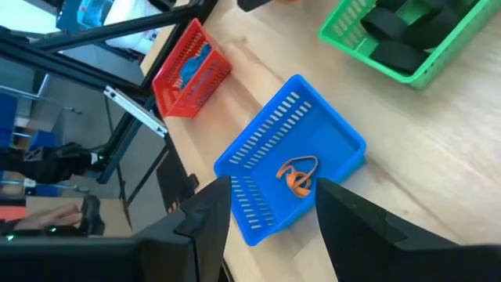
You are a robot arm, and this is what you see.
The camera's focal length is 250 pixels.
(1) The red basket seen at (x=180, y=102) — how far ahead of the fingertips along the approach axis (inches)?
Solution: roughly 12.8in
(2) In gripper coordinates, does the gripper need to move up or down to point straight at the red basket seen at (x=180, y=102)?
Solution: down
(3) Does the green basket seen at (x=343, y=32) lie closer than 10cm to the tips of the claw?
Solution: nope
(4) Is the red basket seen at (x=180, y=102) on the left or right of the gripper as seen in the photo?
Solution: left
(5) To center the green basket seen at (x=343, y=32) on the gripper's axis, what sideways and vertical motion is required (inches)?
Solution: 3.4in right and 2.8in up
